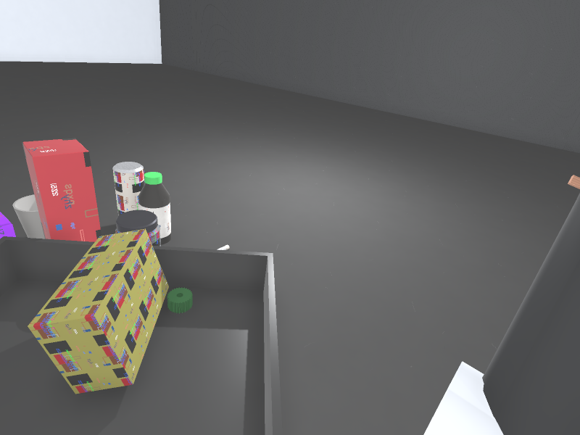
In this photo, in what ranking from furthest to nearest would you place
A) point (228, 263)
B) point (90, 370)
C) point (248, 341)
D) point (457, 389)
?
point (228, 263) > point (248, 341) > point (90, 370) > point (457, 389)

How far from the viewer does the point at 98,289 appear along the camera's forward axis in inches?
14.70

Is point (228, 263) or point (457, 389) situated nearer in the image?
point (457, 389)

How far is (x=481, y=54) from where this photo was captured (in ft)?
6.902

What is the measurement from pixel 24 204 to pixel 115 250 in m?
0.303

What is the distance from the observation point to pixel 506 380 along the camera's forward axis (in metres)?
0.206

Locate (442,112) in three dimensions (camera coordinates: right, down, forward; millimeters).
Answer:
(1027, -705, 2318)

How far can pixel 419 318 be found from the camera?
574mm

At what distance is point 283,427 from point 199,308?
21.6cm

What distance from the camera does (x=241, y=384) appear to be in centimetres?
42.3

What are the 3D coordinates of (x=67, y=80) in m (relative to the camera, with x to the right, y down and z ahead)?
(-1.318, -0.810, 2.043)

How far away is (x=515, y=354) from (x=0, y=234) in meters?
0.680

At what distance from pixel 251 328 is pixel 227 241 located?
247 millimetres

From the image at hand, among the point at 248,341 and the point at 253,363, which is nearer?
the point at 253,363

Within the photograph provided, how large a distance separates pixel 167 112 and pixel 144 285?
139.8 centimetres

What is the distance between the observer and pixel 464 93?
2.218 m

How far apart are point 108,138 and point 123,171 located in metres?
0.684

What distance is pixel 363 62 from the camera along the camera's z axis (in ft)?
8.103

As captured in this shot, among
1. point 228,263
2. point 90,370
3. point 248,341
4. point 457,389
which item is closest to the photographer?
point 457,389

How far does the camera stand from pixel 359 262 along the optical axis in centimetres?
70.3

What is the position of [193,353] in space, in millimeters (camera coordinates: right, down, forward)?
(-128, 179, 454)

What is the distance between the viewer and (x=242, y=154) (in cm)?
122.2

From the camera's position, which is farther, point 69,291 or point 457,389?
point 69,291
